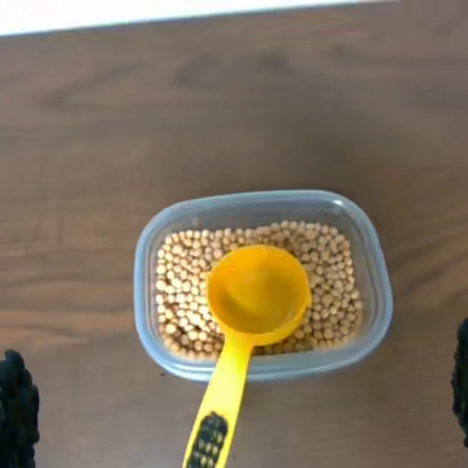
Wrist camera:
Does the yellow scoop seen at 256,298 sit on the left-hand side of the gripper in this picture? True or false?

False

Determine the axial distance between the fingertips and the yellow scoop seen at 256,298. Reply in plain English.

The gripper's remaining advance to be level with the yellow scoop seen at 256,298 is 0.159 meters.

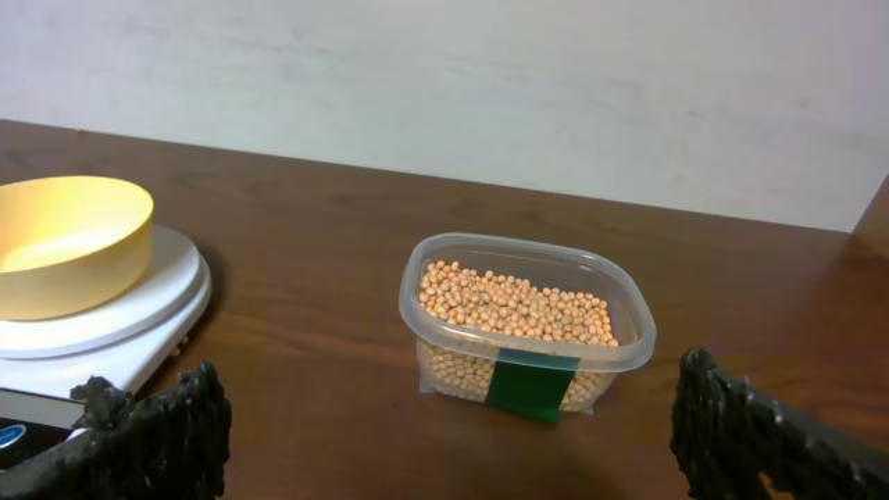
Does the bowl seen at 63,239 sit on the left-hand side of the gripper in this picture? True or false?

True

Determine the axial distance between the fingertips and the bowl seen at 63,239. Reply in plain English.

The gripper's remaining advance to be level with the bowl seen at 63,239 is 0.220 meters.

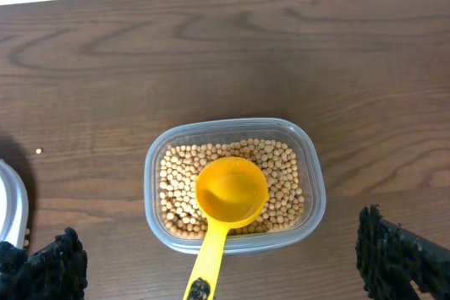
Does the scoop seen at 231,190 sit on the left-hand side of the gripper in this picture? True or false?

False

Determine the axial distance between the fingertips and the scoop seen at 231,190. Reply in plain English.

The gripper's remaining advance to be level with the scoop seen at 231,190 is 0.145 meters.

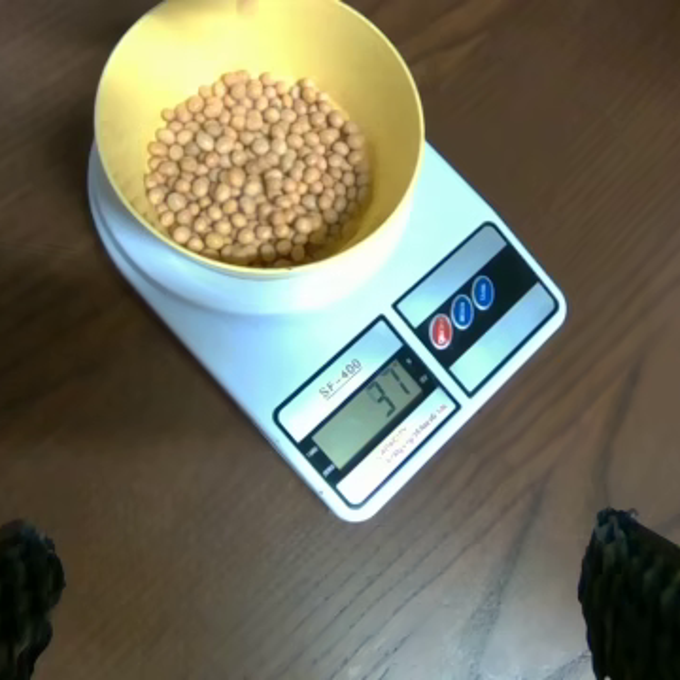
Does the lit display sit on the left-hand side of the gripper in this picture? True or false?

False

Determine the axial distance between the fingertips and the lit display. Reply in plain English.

The gripper's remaining advance to be level with the lit display is 0.156 meters.

